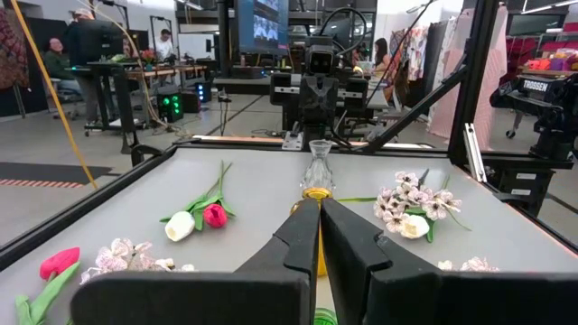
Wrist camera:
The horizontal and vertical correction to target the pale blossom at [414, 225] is 15.8cm to the right and 15.9cm down.
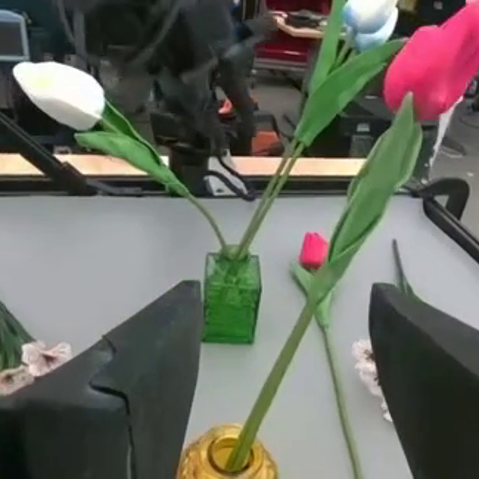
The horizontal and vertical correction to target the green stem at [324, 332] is 6.9cm to the right and 22.1cm down.
